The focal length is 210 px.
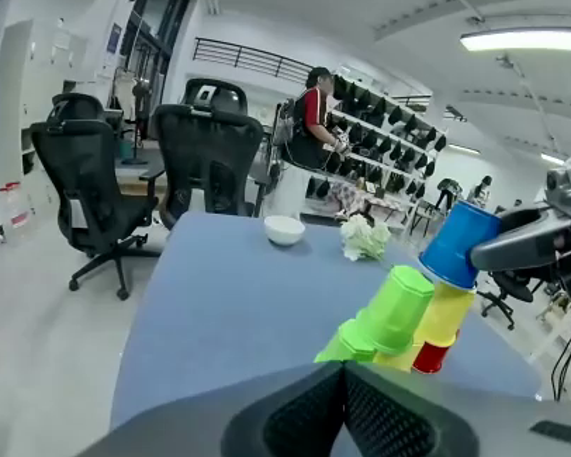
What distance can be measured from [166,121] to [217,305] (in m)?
0.934

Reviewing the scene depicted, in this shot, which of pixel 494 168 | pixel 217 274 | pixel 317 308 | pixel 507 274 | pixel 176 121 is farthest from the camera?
pixel 494 168

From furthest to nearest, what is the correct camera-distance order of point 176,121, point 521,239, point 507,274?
1. point 507,274
2. point 176,121
3. point 521,239

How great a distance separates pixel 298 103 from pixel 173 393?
1.939 metres

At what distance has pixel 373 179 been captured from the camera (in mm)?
2777

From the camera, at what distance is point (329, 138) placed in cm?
168.6

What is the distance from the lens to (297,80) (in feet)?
16.113

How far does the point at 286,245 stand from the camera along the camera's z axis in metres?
0.529

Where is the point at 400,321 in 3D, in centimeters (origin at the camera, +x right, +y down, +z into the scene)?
(10.9, 9.0, 17.2)

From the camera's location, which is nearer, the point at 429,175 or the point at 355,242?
the point at 355,242

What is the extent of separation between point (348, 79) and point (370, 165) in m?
1.100

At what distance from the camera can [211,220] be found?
23.11 inches

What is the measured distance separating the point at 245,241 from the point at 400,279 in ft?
1.297

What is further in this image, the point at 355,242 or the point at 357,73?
the point at 357,73

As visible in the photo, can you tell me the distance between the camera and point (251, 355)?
24.4cm

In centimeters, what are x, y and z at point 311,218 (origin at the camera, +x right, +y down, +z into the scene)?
(35.1, -13.9, 291.3)

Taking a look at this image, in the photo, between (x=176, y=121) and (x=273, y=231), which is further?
(x=176, y=121)

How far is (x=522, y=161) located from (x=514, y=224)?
234.89 inches

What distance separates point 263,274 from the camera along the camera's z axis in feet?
1.337

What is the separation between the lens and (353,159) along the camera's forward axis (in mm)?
2590

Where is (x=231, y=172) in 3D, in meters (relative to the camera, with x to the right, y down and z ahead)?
(-0.270, -0.278, 1.073)

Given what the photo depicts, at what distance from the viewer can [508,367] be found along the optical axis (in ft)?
0.694

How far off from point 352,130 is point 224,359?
2743mm
